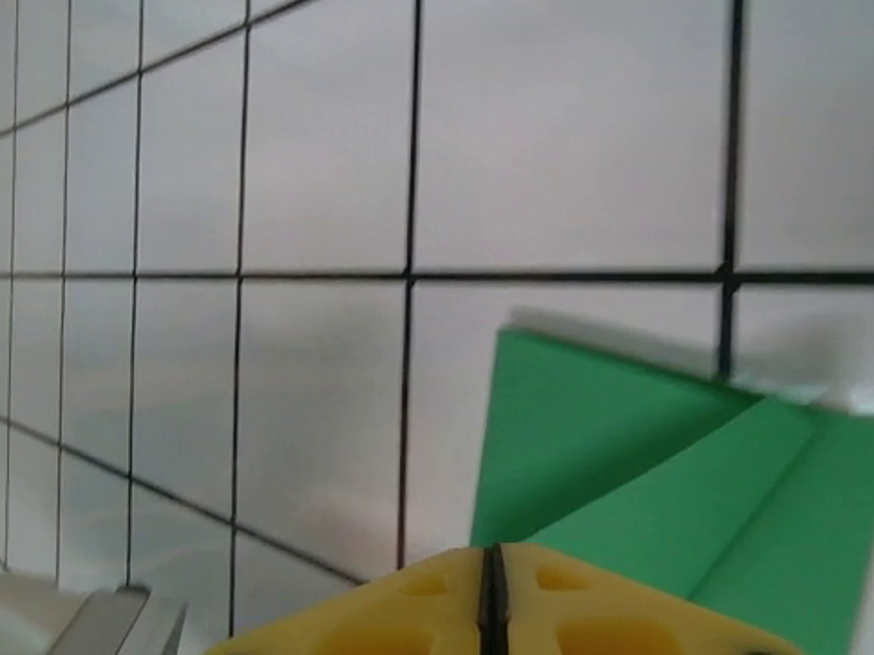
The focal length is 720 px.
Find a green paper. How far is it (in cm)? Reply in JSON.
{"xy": [755, 527], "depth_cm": 14.6}
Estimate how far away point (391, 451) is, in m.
0.223
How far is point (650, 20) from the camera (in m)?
0.164
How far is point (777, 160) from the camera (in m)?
0.145
